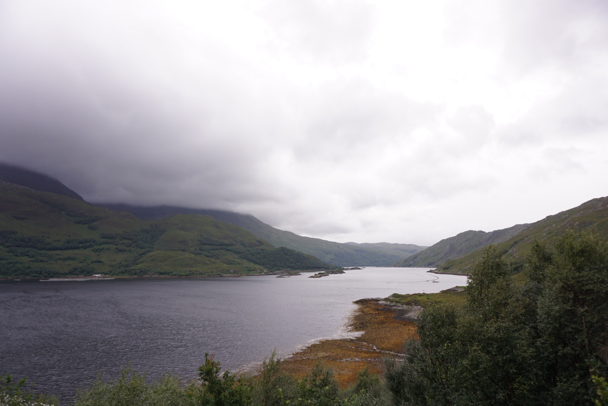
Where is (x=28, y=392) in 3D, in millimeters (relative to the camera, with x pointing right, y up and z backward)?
(-44118, -30386, -43219)

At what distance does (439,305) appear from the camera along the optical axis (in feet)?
129

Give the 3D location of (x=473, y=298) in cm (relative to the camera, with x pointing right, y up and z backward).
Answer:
(2330, -1318, -3712)

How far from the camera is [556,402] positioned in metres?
21.1

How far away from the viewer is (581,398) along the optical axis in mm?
20469

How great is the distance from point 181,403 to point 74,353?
61.0m

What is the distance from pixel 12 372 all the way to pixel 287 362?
176ft

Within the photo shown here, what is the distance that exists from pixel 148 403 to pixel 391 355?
186ft

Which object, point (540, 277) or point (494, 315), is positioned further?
point (540, 277)

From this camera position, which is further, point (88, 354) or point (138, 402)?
point (88, 354)

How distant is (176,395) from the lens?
2553 centimetres

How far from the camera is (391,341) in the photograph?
75.2 meters

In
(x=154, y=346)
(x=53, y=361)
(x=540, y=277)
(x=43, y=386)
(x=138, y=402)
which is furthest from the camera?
(x=154, y=346)

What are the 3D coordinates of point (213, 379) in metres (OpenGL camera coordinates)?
(-6.98, -13.59, -20.78)

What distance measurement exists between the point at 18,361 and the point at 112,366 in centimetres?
2148

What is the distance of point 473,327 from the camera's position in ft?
83.7

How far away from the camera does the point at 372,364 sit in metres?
58.2

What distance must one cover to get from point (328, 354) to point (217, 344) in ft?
97.4

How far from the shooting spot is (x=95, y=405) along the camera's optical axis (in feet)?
67.4

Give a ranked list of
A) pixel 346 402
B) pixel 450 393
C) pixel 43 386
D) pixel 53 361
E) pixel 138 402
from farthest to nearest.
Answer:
pixel 53 361, pixel 43 386, pixel 450 393, pixel 138 402, pixel 346 402

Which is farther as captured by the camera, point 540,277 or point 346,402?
point 540,277

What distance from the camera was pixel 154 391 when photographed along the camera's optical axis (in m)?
23.9

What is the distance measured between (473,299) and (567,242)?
13122 millimetres
